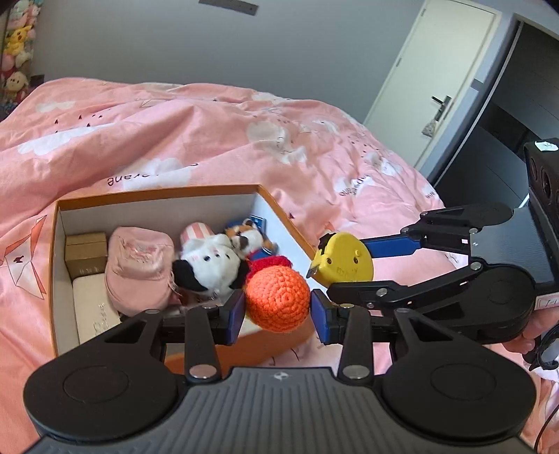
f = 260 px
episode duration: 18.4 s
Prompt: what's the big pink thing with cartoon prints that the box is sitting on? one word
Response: bed

Prompt: i need the depth for the plush toys near [206, 260]
[meters]
Response: It's 0.308 m away.

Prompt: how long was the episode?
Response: The episode was 18.4 s long.

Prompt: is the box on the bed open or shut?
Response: open

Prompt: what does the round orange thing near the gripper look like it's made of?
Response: It looks like it's made of crocheted yarn.

